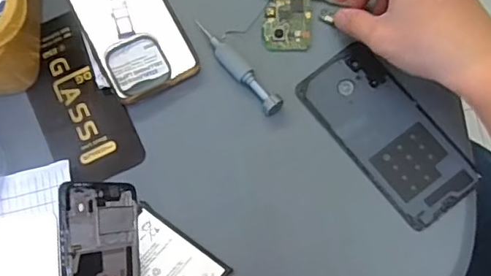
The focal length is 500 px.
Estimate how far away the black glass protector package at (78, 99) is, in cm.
44.3
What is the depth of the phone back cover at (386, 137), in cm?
42.4
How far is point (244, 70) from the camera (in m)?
0.430
